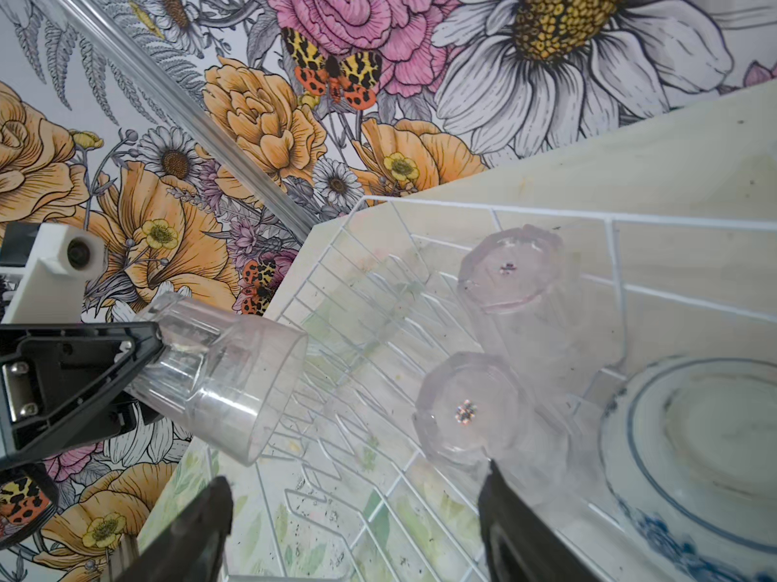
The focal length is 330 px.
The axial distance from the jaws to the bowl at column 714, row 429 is 0.038 metres.
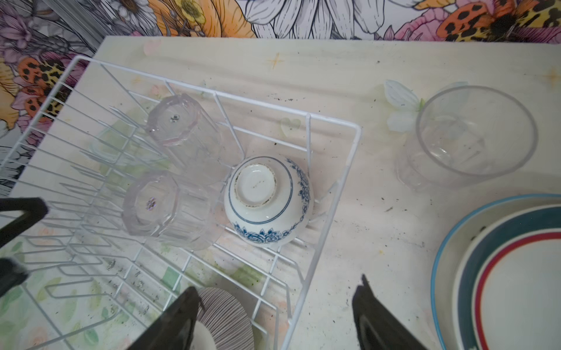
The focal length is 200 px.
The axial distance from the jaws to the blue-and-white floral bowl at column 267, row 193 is 0.118 metres.
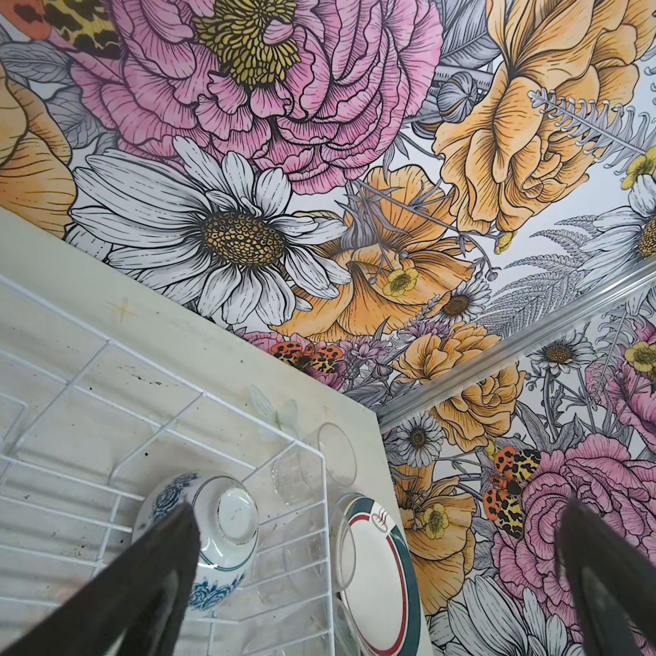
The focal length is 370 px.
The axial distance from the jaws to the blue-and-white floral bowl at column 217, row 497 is 0.161 metres.
